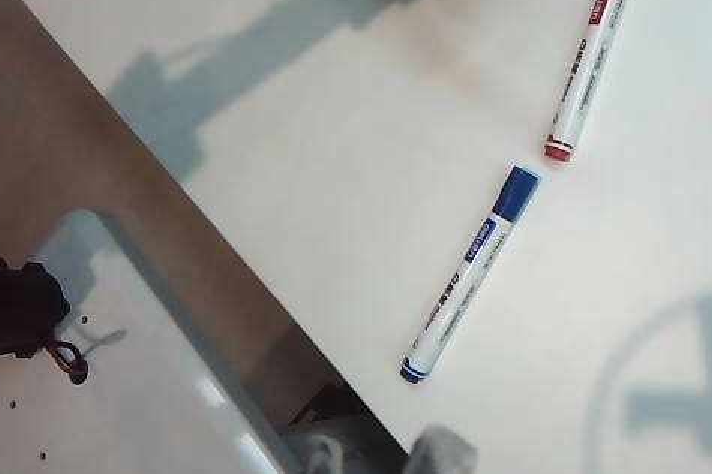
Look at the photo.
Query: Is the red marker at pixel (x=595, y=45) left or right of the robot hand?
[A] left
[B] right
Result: B
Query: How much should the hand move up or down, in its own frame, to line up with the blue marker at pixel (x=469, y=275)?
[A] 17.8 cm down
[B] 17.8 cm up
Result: A
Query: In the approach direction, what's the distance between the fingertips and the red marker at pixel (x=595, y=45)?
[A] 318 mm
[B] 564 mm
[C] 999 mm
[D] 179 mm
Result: A
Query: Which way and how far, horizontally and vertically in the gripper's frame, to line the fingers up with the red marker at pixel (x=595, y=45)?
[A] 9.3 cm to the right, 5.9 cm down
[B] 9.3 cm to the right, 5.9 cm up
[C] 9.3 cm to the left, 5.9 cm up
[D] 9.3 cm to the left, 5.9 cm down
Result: A
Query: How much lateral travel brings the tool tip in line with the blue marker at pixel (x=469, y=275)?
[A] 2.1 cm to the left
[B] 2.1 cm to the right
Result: B
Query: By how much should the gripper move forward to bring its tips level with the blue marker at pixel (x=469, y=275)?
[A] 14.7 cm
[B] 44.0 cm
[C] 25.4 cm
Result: C
